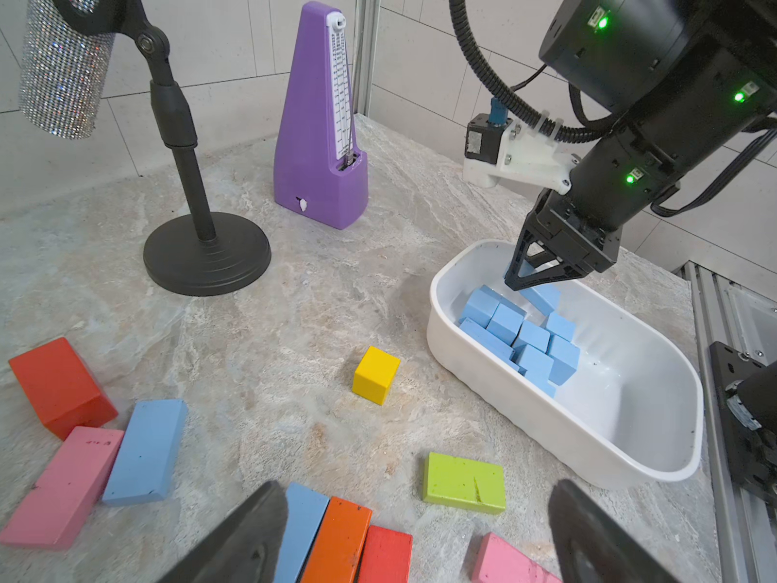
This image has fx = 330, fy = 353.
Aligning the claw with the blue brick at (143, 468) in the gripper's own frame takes 7 in left and 3 in down.
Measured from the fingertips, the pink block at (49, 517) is 9 in away.
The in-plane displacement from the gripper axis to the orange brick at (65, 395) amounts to 9 in left and 2 in down.
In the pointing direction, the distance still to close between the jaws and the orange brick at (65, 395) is 4 in.
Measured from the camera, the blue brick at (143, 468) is 8 in away.
